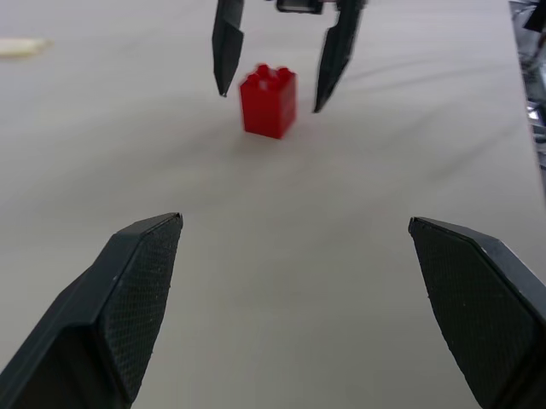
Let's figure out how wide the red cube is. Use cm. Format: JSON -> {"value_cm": 4.3}
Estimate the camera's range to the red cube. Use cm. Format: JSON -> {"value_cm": 25.0}
